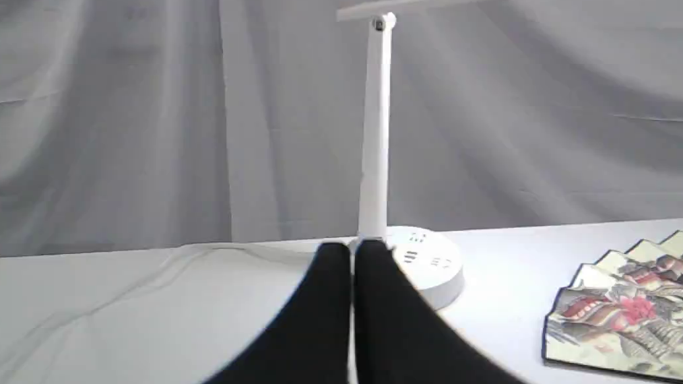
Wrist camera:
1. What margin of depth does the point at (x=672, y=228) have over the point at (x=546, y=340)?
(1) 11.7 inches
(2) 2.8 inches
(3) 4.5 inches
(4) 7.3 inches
(4) 7.3 inches
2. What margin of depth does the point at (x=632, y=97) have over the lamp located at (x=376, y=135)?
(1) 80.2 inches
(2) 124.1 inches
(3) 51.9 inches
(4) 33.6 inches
(4) 33.6 inches
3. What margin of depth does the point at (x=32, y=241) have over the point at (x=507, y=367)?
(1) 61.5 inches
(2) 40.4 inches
(2) 40.4 inches
